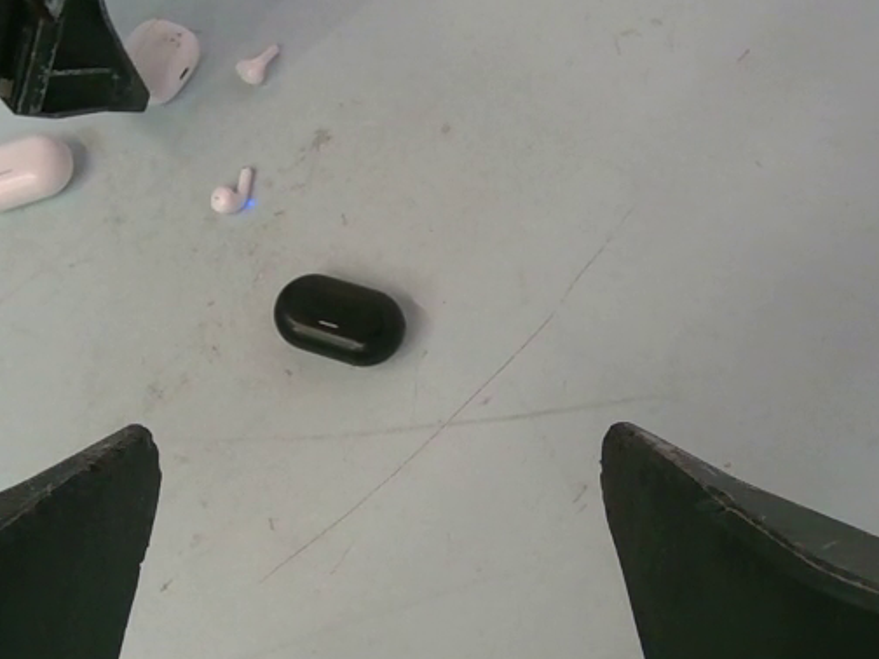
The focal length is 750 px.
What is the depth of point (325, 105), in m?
0.44
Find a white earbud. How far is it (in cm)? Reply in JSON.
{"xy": [252, 68], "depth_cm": 44.0}
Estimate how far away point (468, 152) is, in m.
0.41
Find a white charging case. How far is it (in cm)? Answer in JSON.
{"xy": [16, 173], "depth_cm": 42.7}
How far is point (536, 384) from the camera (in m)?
0.36
